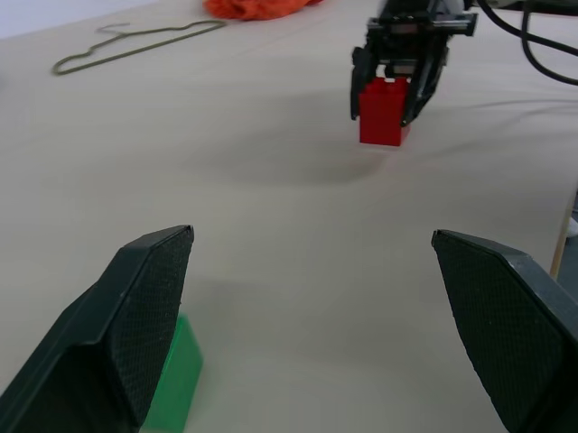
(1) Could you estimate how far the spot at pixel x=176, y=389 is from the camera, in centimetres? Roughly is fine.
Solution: 13
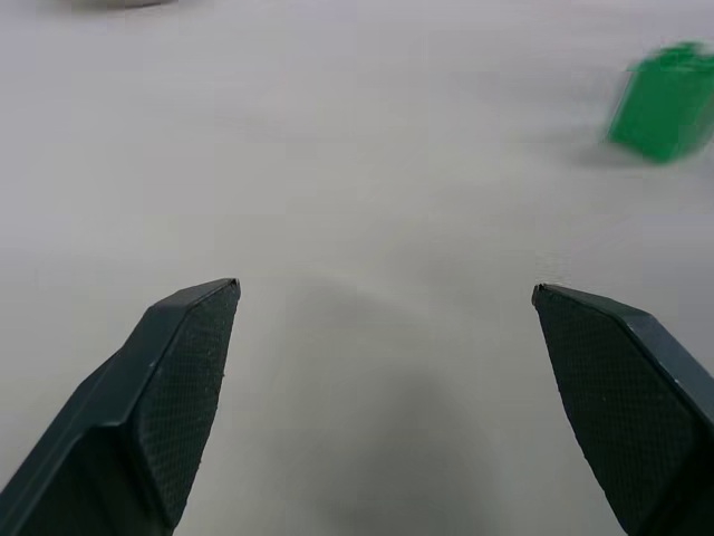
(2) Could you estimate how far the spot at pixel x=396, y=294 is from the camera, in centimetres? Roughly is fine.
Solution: 13
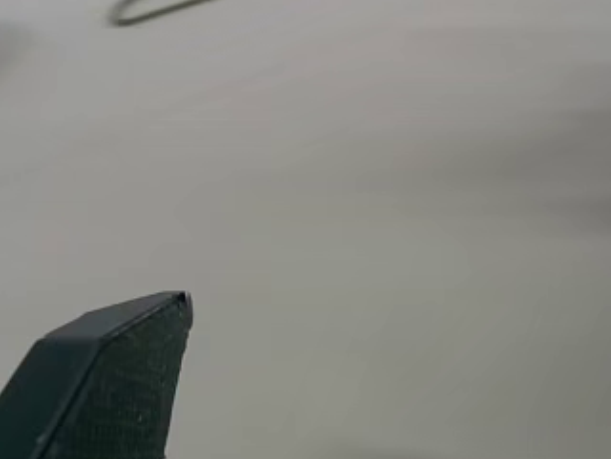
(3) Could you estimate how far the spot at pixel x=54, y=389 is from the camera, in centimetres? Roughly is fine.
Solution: 7
